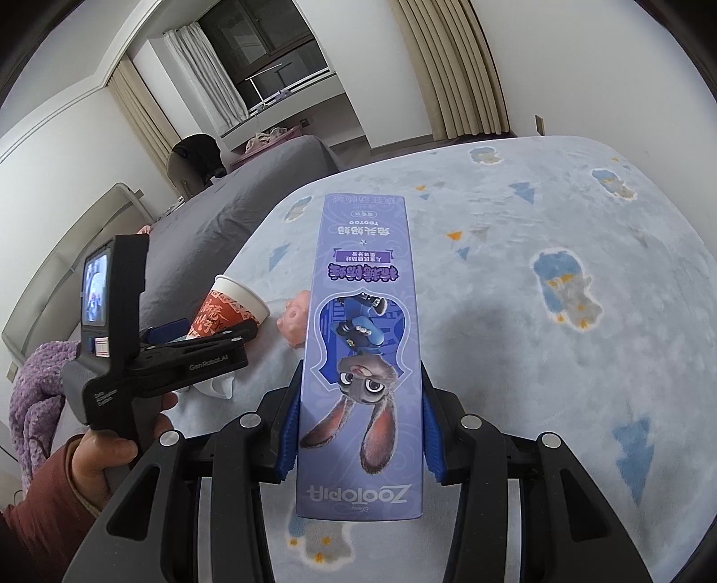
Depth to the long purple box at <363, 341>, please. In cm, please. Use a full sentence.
The long purple box at <363, 341> is at a depth of 10.4 cm.
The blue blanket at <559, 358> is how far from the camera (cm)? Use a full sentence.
The z-distance from the camera to the blue blanket at <559, 358> is 14.6 cm.
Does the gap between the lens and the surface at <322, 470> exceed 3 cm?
yes
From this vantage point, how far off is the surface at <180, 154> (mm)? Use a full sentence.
The surface at <180, 154> lies at roughly 1560 mm from the camera.
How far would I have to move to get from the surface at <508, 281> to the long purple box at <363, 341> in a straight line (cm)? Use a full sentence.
The segment joining the surface at <508, 281> and the long purple box at <363, 341> has a length of 16.1 cm.
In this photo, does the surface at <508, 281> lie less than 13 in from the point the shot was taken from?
yes
